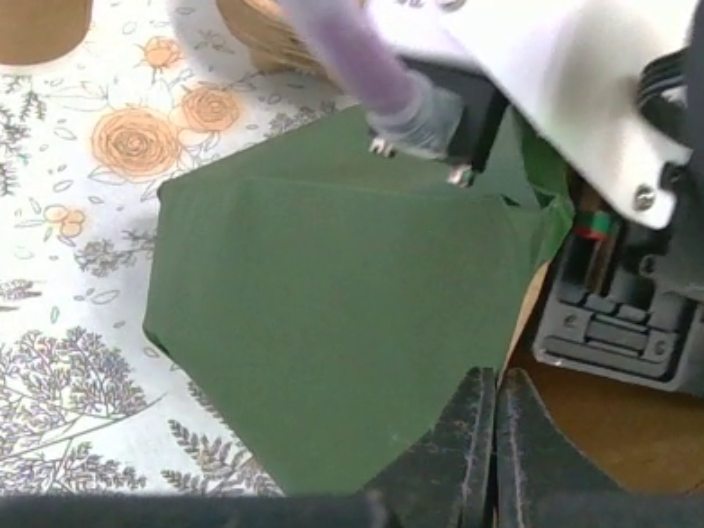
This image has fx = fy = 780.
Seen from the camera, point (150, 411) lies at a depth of 0.352 m.
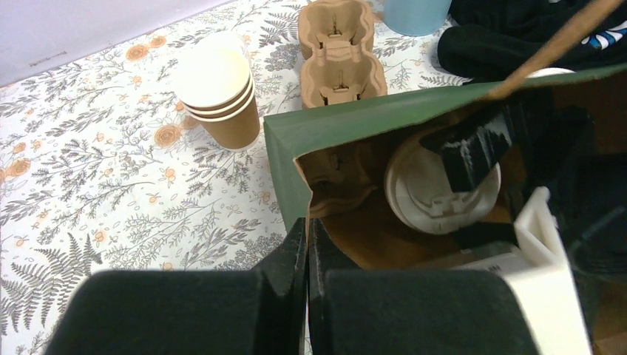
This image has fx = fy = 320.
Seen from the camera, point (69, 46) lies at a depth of 0.552 m.
